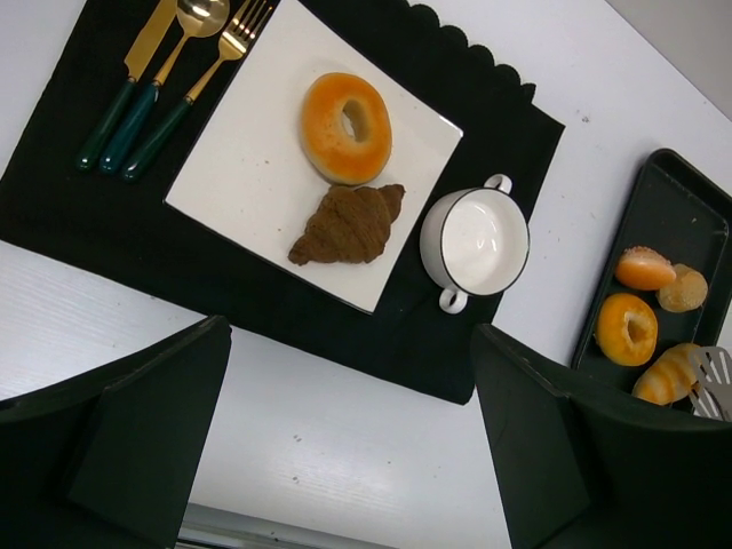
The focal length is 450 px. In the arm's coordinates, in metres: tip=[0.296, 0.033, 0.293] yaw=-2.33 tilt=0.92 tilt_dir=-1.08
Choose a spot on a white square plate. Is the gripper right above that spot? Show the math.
White square plate: pixel (247, 183)
Going straight down, the gripper lands at: (243, 289)
Offset right in the image ≈ 0.003 m
Offset up in the image ≈ 0.093 m
Image right, in the arm's axes = (cos(yaw), sin(yaw)) = (cos(-2.33), sin(-2.33)) = (-0.688, -0.725)
Image up, in the arm's axes = (-sin(yaw), cos(yaw)) = (0.725, -0.688)
Move = offset right * image right + offset up * image up = 0.003 * (-0.688, -0.725) + 0.093 * (0.725, -0.688) = (0.065, -0.066) m
Goal = tip + move = (0.296, 0.033) + (0.065, -0.066) = (0.361, -0.033) m
Distance to move = sqrt(0.065^2 + (-0.066)^2) = 0.093 m
Lined up (within 0.02 m)? 0.093 >= 0.02, so no
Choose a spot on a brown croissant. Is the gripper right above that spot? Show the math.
Brown croissant: pixel (349, 229)
Going straight down, the gripper lands at: (243, 289)
Offset right in the image ≈ 0.085 m
Offset up in the image ≈ 0.053 m
Image right, in the arm's axes = (cos(yaw), sin(yaw)) = (cos(-2.33), sin(-2.33)) = (-0.688, -0.725)
Image up, in the arm's axes = (-sin(yaw), cos(yaw)) = (0.725, -0.688)
Move = offset right * image right + offset up * image up = 0.085 * (-0.688, -0.725) + 0.053 * (0.725, -0.688) = (-0.020, -0.098) m
Goal = tip + move = (0.296, 0.033) + (-0.020, -0.098) = (0.276, -0.065) m
Distance to move = sqrt((-0.020)^2 + (-0.098)^2) = 0.100 m
Lined up (within 0.02 m)? 0.100 >= 0.02, so no
